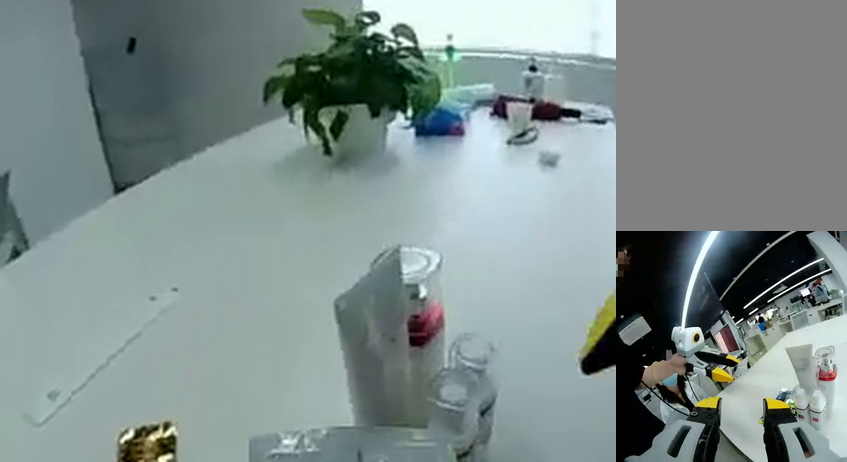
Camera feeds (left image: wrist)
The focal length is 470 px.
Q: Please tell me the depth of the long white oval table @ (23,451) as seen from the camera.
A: 39.9 centimeters.
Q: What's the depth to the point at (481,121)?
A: 133.5 centimeters.
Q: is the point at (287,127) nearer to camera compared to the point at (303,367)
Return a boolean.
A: False
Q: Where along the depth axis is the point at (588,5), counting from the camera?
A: 183.9 centimeters.
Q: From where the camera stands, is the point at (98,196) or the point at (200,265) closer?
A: The point at (200,265).
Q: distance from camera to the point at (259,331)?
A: 52.1 centimeters.
